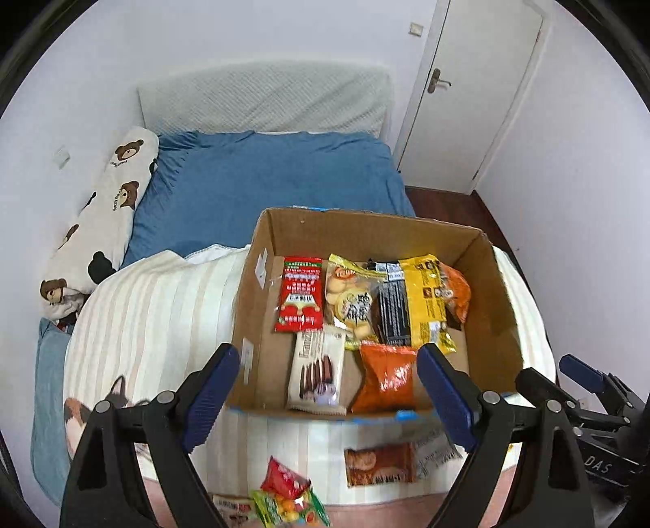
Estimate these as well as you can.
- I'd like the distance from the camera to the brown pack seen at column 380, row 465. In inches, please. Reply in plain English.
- The distance between the lens and the brown pack seen at column 380, row 465 is 9.8 inches.
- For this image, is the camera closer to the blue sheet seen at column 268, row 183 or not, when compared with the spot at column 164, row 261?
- No
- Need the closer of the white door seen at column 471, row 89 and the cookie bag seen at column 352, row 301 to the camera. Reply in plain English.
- Between the white door seen at column 471, row 89 and the cookie bag seen at column 352, row 301, the one closer to the camera is the cookie bag.
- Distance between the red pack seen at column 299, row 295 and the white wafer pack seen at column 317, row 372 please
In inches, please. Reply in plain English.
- The Euclidean distance from the red pack seen at column 299, row 295 to the white wafer pack seen at column 317, row 372 measures 4.1 inches.
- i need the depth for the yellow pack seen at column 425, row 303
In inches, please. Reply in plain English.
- The estimated depth of the yellow pack seen at column 425, row 303 from the camera is 13.2 inches.
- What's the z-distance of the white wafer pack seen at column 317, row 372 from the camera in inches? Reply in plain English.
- The range from the camera to the white wafer pack seen at column 317, row 372 is 10.7 inches.
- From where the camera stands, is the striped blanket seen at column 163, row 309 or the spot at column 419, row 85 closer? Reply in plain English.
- Of the striped blanket seen at column 163, row 309 and the spot at column 419, row 85, the one in front from the camera's view is the striped blanket seen at column 163, row 309.
